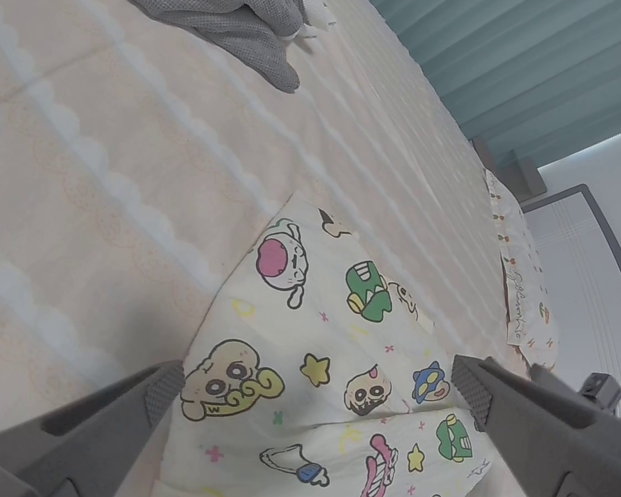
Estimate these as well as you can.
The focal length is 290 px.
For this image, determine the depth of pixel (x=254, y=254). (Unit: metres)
0.176 metres

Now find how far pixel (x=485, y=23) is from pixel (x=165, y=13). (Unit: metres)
1.454 metres

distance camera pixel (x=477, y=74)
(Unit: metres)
1.133 metres

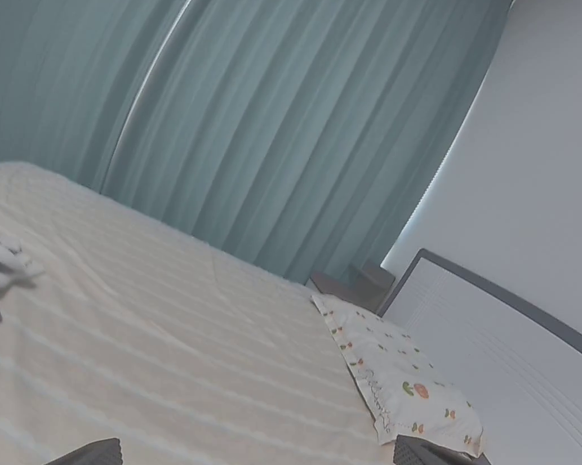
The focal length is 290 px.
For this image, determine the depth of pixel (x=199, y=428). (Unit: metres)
0.337 metres

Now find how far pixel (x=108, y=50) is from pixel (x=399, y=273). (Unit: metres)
1.961 metres

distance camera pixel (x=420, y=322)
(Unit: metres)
1.186 metres

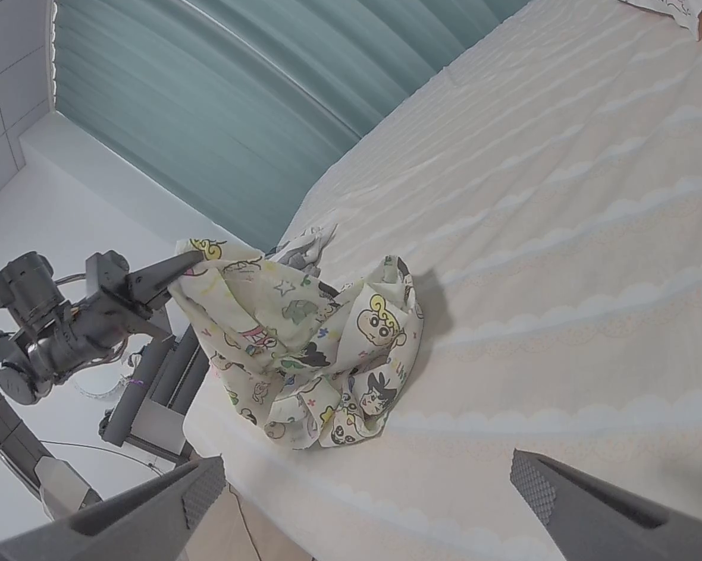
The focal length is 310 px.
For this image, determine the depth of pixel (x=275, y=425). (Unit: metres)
0.364 metres

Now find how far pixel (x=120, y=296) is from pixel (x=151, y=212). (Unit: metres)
2.775 metres

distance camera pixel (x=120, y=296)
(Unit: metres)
0.229 metres

